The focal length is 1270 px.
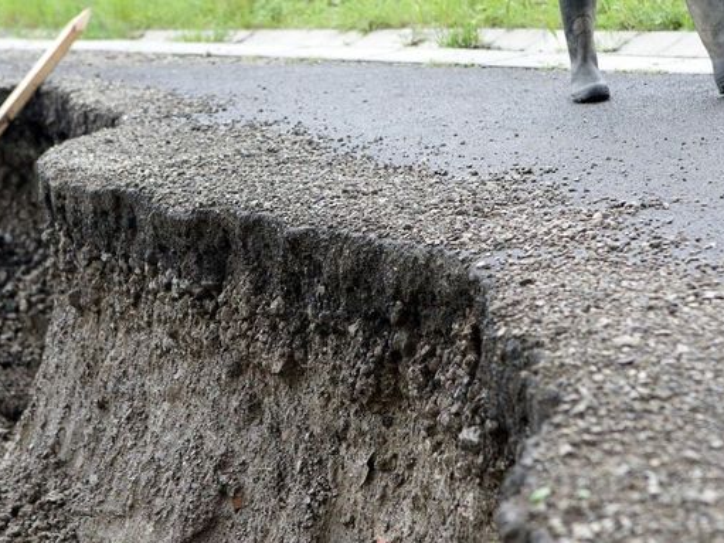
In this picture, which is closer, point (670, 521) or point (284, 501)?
point (670, 521)

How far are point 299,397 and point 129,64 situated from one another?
5079mm

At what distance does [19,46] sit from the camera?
10636 mm

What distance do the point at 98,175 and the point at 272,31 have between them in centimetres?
528

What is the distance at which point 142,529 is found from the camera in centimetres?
454

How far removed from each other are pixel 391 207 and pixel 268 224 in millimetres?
412

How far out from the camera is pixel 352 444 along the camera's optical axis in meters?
3.90

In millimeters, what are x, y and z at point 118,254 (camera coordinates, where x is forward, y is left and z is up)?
(4967, 950, 66)

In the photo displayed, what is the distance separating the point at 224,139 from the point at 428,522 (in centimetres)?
243

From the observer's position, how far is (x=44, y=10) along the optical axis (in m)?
12.4

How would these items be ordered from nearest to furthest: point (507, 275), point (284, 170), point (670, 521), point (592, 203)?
point (670, 521) → point (507, 275) → point (592, 203) → point (284, 170)

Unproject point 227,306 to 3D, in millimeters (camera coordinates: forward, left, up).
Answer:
(4394, 464, -122)

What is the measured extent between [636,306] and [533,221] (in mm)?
817

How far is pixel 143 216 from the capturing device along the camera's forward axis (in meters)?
4.66

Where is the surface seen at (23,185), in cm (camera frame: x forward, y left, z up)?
(738, 196, 50)

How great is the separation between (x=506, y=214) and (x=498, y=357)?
94 cm

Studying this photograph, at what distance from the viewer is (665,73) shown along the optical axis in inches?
245

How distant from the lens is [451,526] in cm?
337

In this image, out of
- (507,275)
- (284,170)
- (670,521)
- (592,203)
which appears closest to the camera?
(670,521)

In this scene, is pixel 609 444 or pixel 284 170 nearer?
pixel 609 444

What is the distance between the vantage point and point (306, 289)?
401cm

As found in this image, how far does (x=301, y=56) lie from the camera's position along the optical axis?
8.41 metres

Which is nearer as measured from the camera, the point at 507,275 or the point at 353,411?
the point at 507,275
